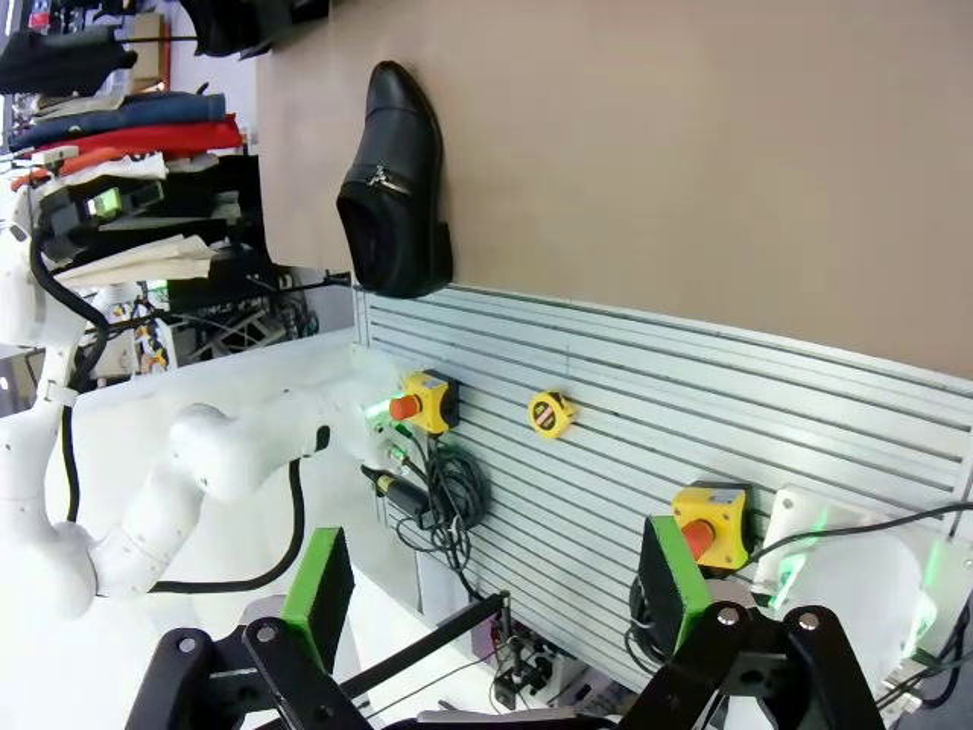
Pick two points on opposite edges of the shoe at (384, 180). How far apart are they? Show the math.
Real size ~ 10.8 cm
Edges: (340, 184), (442, 175)
Apparent size = sqrt((442 - 340)**2 + (184 - 175)**2) = 102 px
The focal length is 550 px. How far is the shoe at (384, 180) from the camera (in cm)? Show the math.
Distance from the camera = focal length * real size / apparent size = 550 * 10.8 / 102 = 58.2 cm
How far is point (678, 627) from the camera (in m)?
0.101
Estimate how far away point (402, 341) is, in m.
0.960
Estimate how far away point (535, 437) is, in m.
0.769
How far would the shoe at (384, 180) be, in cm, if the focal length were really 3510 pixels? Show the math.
Distance from the camera = focal length * real size / apparent size = 3510 * 10.8 / 102 = 371.6 cm
